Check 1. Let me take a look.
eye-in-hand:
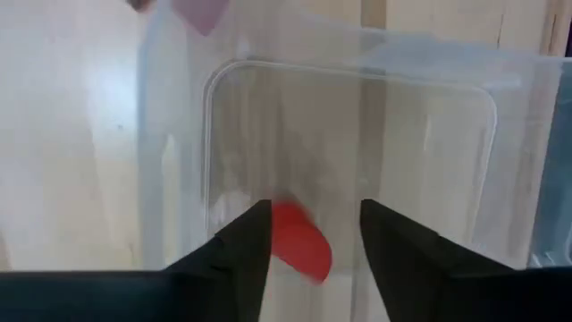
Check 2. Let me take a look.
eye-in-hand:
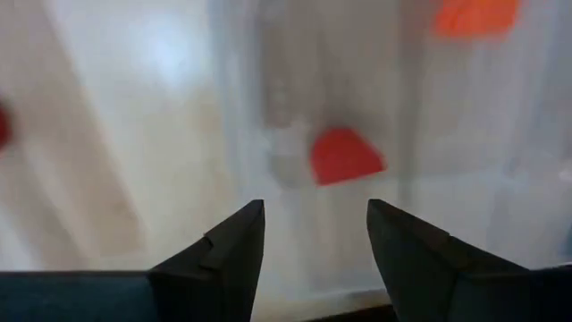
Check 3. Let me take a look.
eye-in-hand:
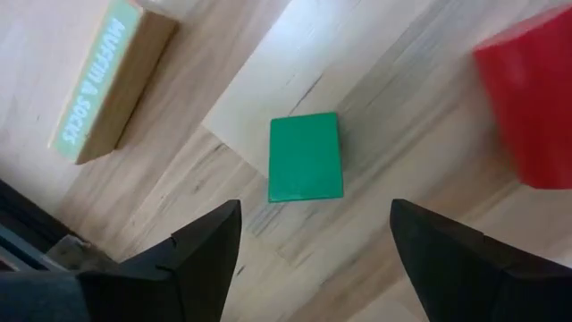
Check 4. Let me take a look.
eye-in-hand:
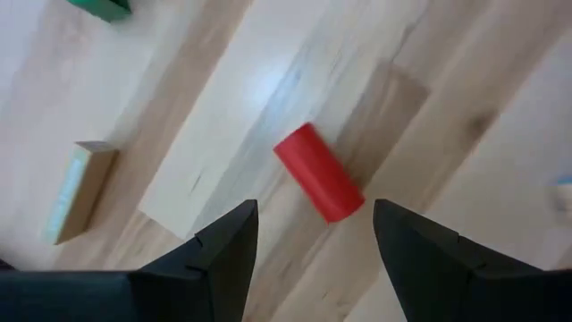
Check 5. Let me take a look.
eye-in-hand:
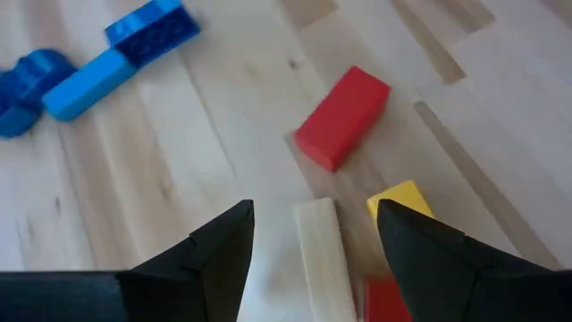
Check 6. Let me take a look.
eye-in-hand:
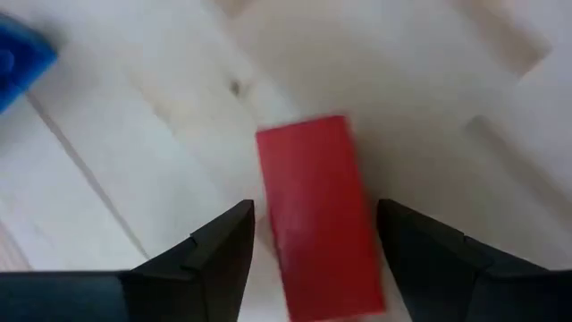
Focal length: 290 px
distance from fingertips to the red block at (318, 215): 25mm
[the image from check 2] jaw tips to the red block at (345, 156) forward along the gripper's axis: 83mm
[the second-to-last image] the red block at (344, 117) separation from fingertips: 85mm
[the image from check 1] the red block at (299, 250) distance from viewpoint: 143mm
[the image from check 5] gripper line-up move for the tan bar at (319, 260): 9mm right; 65mm down
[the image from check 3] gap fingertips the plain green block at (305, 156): 26mm
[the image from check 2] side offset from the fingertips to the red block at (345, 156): 27mm right
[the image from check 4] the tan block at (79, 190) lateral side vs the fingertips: left
